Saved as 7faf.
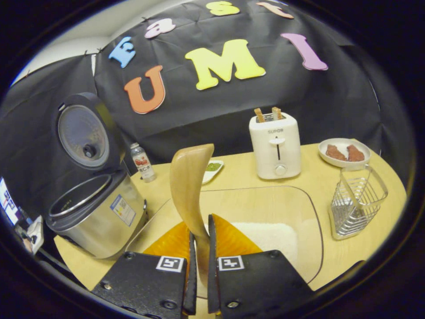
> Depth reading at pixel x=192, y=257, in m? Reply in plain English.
That's 0.068 metres.
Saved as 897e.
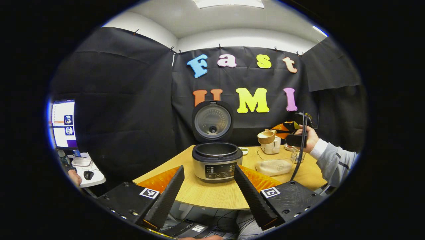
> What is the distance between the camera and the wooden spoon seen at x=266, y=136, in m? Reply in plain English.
0.385 metres.
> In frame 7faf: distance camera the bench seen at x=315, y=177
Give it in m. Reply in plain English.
Roughly 0.335 metres.
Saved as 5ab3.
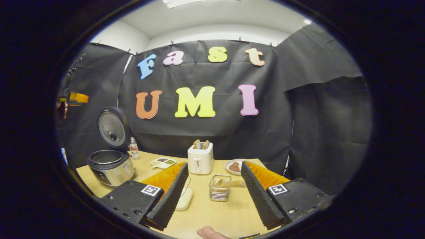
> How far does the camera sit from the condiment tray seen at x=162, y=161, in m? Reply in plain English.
About 0.669 metres from the camera.
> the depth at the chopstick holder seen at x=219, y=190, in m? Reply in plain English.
Around 0.318 metres.
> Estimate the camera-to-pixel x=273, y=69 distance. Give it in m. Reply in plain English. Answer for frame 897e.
Somewhere near 0.928 metres.
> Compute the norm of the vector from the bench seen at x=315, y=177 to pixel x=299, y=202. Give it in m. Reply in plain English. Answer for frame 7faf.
Around 0.126 metres.
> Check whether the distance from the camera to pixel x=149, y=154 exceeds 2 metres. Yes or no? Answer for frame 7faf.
no
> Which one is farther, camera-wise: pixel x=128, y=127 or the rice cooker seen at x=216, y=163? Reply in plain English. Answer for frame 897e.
Pixel x=128, y=127 is further away.
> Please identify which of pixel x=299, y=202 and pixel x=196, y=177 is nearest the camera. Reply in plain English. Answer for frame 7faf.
I'd say pixel x=196, y=177.
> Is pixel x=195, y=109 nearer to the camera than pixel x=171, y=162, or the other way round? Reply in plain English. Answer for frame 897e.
Pixel x=195, y=109, by the look of it.
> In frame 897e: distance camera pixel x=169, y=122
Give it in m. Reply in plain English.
About 1.110 metres.
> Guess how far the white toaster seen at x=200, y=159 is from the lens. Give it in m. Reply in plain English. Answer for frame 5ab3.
That's 0.559 metres.
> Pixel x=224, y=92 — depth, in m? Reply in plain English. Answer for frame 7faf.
Estimated at 0.646 metres.
